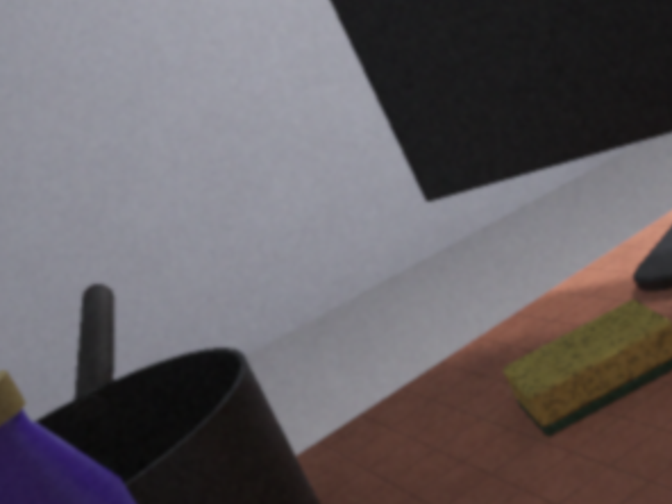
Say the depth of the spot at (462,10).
0.796 m.
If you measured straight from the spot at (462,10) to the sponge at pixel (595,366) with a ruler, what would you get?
0.312 m.
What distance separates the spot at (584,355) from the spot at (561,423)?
0.039 m.
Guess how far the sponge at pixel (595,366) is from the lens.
0.591 m.
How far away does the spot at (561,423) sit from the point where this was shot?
0.594 m.
